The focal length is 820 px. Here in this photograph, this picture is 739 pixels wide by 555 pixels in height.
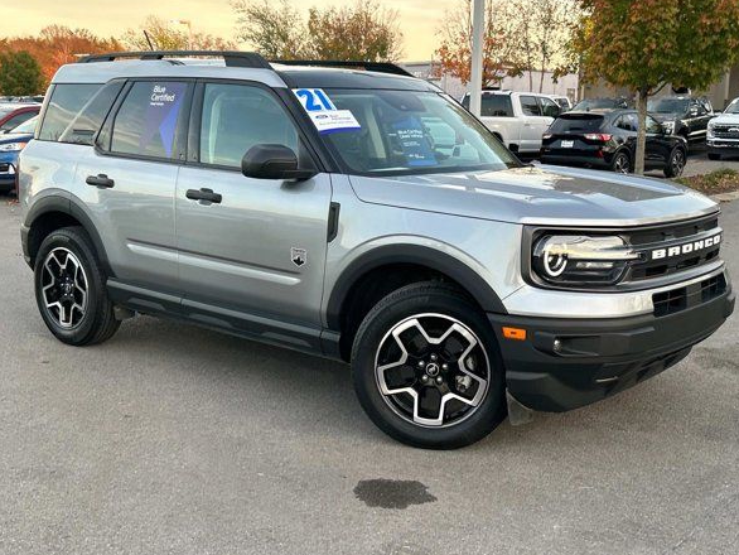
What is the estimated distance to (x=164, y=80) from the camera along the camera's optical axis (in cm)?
517

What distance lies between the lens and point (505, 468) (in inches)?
152

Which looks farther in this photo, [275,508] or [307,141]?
[307,141]

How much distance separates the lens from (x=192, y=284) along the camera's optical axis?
490cm

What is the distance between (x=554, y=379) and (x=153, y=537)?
179 cm

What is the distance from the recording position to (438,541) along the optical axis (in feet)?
10.5

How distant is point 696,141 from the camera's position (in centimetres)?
2560

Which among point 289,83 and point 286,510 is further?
point 289,83

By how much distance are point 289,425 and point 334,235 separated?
1.06 meters

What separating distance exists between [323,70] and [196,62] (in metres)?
0.87

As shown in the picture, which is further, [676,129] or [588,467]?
[676,129]

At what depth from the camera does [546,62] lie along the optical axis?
47531 mm

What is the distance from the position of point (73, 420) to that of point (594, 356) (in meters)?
2.76

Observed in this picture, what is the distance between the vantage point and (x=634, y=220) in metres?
3.64

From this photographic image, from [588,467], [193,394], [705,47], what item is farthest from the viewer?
[705,47]

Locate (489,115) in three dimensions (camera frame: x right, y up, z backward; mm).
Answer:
(2908, 3913, -19817)

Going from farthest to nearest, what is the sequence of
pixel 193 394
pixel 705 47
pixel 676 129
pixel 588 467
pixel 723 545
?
pixel 676 129
pixel 705 47
pixel 193 394
pixel 588 467
pixel 723 545

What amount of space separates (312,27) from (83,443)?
42752mm

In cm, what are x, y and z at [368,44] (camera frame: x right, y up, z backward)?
(-3, 1251, -4417)

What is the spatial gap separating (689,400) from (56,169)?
438cm

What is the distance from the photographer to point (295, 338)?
175 inches

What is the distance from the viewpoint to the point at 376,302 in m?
4.34

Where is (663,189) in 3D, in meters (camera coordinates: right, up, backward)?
(1.55, 0.46, -4.30)
